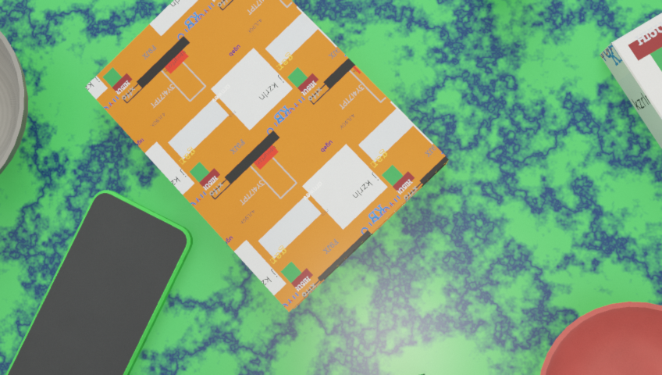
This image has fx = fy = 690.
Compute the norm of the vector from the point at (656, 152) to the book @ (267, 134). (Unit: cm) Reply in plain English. Around 24.9 cm, point to point.
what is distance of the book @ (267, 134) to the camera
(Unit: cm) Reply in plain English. Close to 44.5 cm.
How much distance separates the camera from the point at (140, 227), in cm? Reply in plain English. It's roughly 46.3 cm from the lens.
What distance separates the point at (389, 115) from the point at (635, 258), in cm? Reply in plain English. Just about 17.9 cm.
